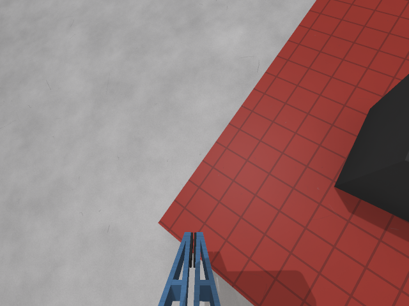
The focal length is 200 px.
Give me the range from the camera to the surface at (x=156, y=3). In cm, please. about 27.0 centimetres
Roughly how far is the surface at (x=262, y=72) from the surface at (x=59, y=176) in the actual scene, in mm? about 237 millimetres
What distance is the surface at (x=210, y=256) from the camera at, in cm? about 16.2 centimetres
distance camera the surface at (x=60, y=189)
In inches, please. about 8.3 inches
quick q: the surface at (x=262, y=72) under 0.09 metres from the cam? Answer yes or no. no
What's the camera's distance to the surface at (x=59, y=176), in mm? about 217 millimetres
